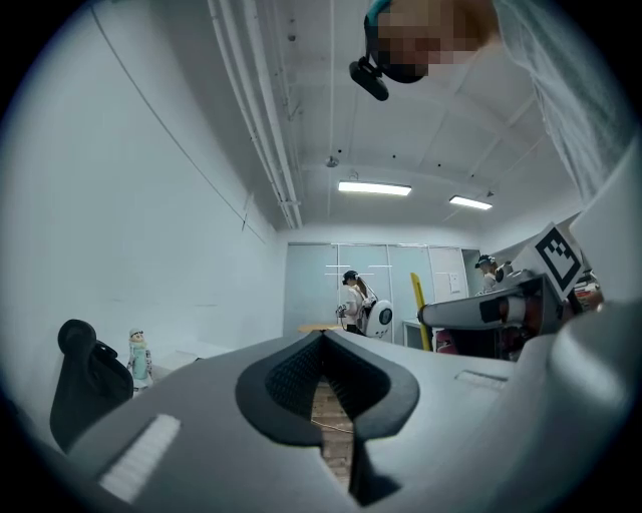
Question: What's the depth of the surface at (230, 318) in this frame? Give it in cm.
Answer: About 149.6 cm

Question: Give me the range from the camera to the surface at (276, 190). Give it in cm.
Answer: About 212.8 cm

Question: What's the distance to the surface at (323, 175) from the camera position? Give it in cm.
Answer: About 294.4 cm

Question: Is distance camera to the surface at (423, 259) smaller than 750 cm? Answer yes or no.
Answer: Yes

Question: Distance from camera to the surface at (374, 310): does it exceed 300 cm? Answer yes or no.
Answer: No

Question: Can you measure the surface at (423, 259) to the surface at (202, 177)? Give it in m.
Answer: About 4.122 m

